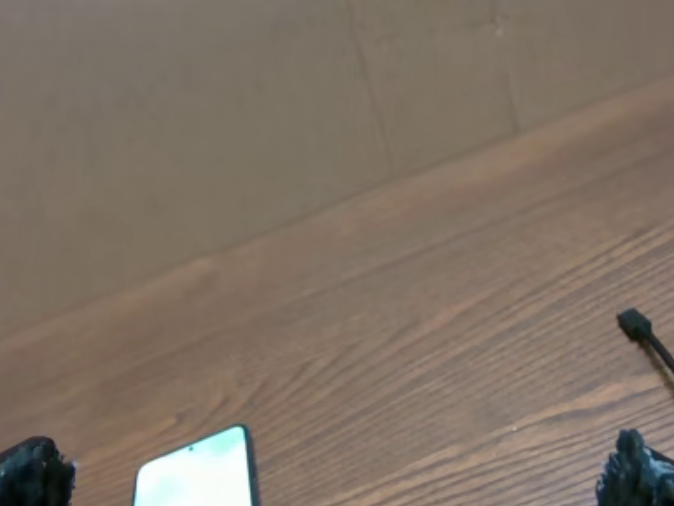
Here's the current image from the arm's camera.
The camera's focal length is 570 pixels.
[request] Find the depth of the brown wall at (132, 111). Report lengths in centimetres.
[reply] Close to 56.2 centimetres.
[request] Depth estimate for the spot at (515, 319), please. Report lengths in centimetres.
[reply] Roughly 37.4 centimetres.
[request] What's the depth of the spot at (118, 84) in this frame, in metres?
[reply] Roughly 0.550 metres.
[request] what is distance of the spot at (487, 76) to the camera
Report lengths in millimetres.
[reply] About 614 millimetres from the camera.
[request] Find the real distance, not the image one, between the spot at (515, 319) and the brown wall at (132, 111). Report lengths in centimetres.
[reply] Straight line: 41.3 centimetres.
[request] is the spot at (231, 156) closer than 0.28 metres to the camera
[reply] Nope.
